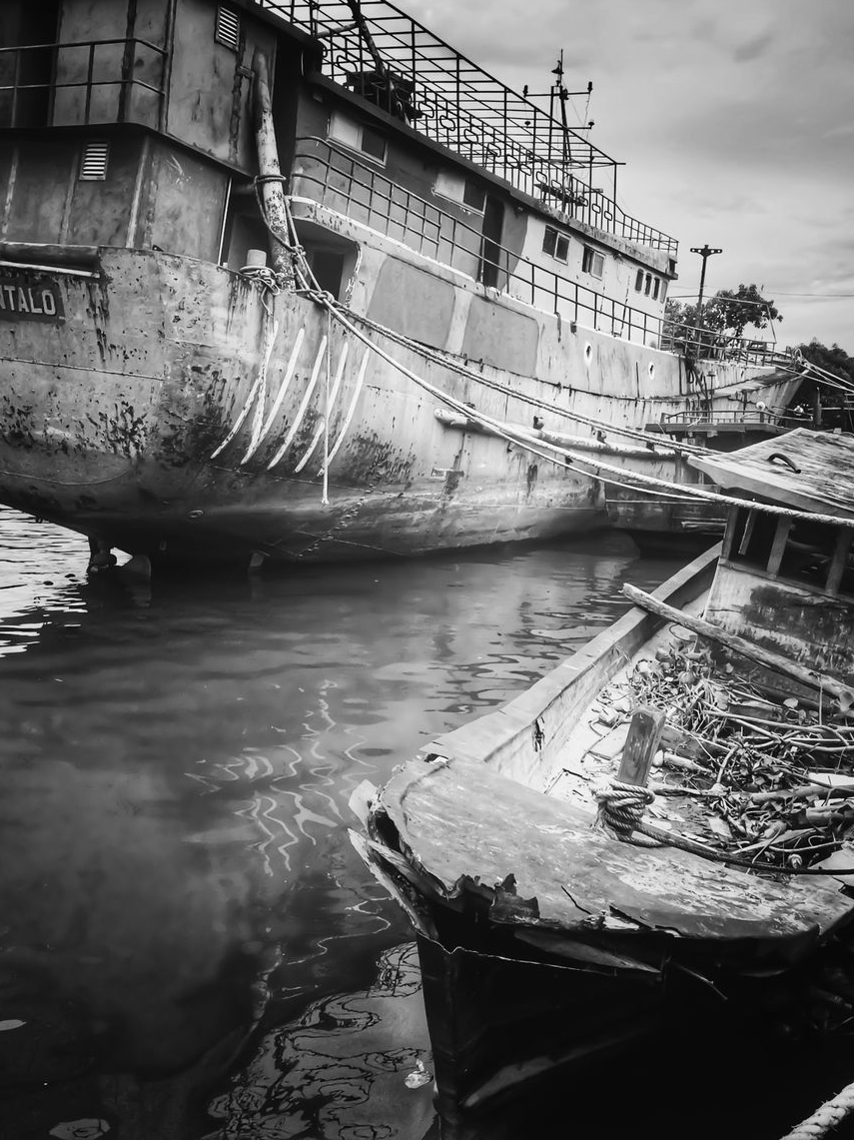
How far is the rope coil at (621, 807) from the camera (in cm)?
330.9
